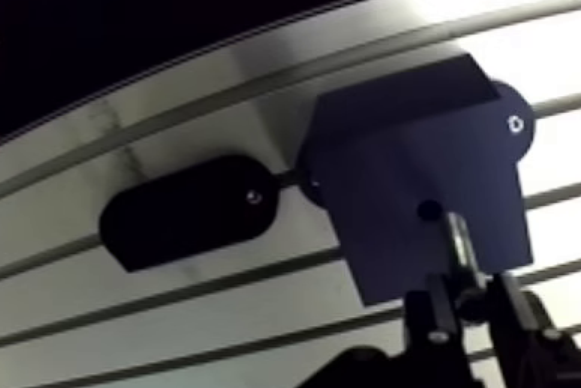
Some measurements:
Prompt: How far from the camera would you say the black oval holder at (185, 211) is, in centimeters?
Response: approximately 28.4 centimeters

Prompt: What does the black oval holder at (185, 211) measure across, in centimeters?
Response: approximately 4.5 centimeters

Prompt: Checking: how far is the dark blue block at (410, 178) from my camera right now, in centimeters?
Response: approximately 21.3 centimeters

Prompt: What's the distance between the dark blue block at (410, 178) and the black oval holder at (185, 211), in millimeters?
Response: approximately 130 millimeters

